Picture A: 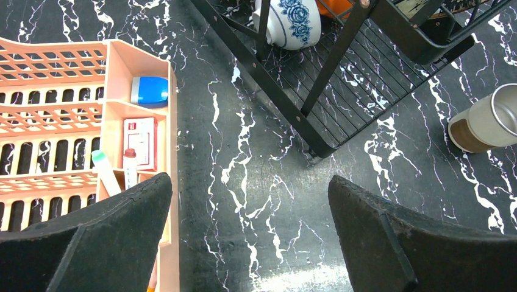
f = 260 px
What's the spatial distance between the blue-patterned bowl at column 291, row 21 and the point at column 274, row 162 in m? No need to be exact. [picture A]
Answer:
It's about 0.19 m.
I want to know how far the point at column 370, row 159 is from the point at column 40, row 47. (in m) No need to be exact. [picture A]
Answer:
Close to 0.46 m.
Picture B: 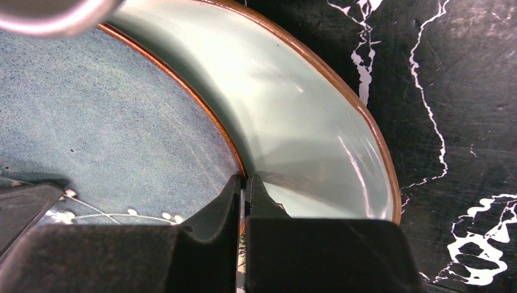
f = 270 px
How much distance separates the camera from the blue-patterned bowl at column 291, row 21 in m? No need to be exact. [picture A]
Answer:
About 0.34 m.
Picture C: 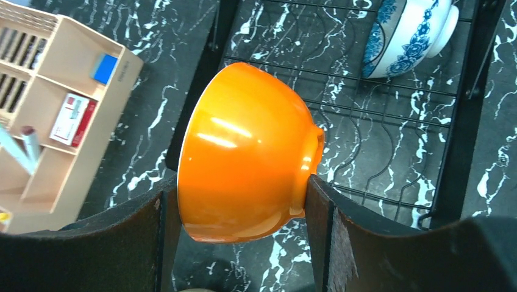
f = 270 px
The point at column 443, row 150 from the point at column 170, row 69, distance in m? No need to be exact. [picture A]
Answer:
Best guess: 0.42 m.
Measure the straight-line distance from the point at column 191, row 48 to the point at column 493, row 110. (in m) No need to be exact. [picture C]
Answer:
Estimated: 0.39 m.
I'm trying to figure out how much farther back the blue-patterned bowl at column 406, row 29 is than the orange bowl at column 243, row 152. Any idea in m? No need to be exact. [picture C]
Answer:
Depth difference is 0.10 m.
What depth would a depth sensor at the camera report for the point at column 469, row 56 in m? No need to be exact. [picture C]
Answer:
0.28 m from the camera.
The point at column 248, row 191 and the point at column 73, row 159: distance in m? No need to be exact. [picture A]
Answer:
Roughly 0.25 m.
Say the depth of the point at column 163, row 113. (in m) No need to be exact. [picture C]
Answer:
About 0.38 m from the camera.
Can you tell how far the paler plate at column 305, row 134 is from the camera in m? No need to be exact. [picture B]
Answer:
Its depth is about 0.11 m.
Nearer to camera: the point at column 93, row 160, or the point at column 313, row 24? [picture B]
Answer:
The point at column 313, row 24 is nearer.
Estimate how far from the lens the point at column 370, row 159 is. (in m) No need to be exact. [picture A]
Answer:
About 0.38 m.
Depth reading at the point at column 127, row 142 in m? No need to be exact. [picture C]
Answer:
The camera is 0.38 m from the point at column 127, row 142.
